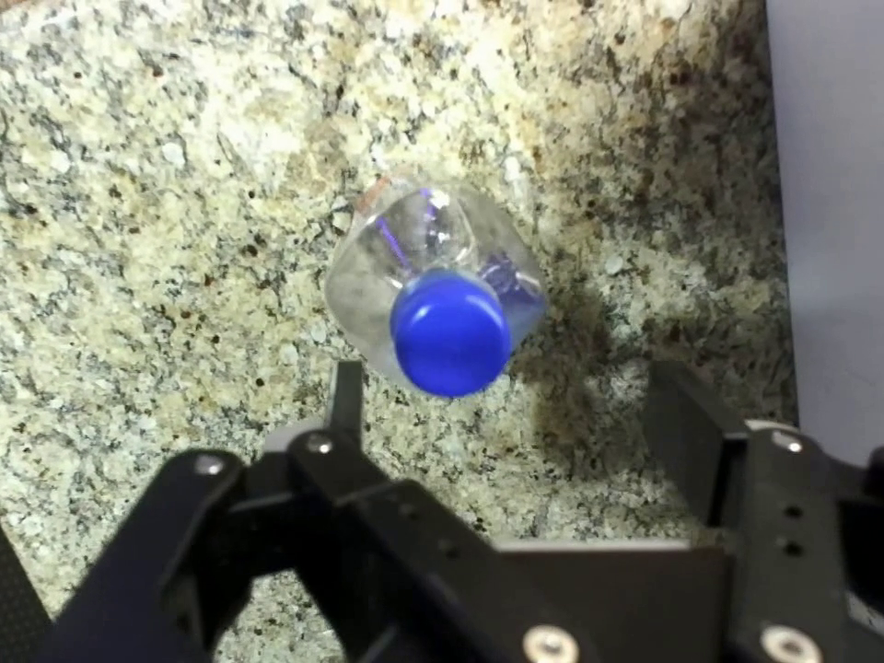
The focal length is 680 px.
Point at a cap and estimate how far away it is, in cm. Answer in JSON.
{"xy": [450, 335], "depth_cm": 17.0}
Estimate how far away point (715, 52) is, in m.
0.320
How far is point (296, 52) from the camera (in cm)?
31.5
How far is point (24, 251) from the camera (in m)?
0.341
